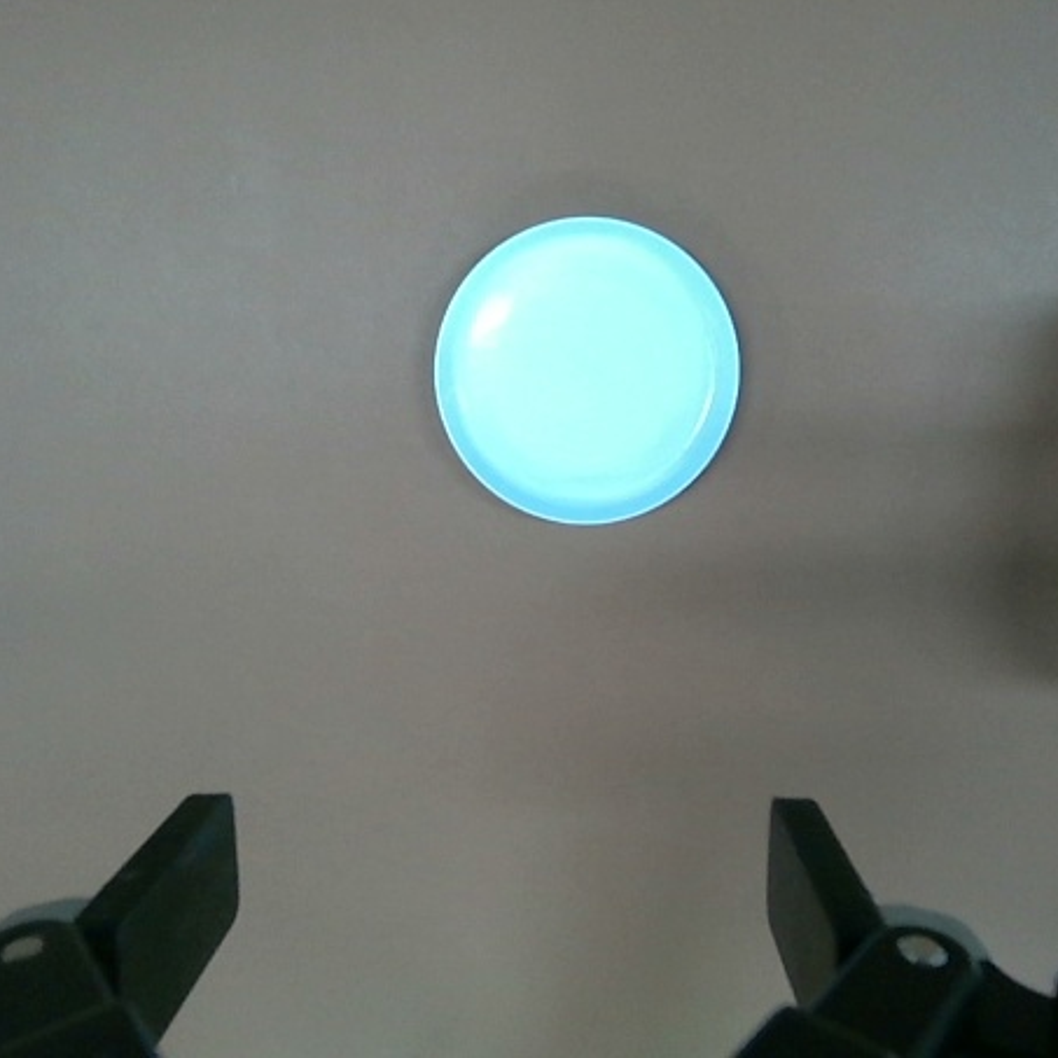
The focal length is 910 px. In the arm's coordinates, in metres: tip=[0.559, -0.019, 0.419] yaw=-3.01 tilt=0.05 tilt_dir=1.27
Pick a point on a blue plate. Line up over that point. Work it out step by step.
Blue plate: at (585, 344)
Spot straight below the gripper: (555, 522)
Error right in the picture: about 0.021 m
Error up in the picture: about 0.109 m
Picture right, in the arm's axes = (cos(yaw), sin(yaw)) = (cos(-3.01), sin(-3.01)) = (-0.991, -0.131)
Picture up, in the arm's axes = (-sin(yaw), cos(yaw)) = (0.131, -0.991)
Move = error right * picture right + error up * picture up = 0.021 * (-0.991, -0.131) + 0.109 * (0.131, -0.991) = (-0.007, -0.111) m
Goal = tip + move = (0.559, -0.019) + (-0.007, -0.111) = (0.552, -0.130) m
Length of the move = sqrt((-0.007)^2 + (-0.111)^2) = 0.111 m
Already lined up (within 0.02 m)? 0.111 >= 0.02, so no
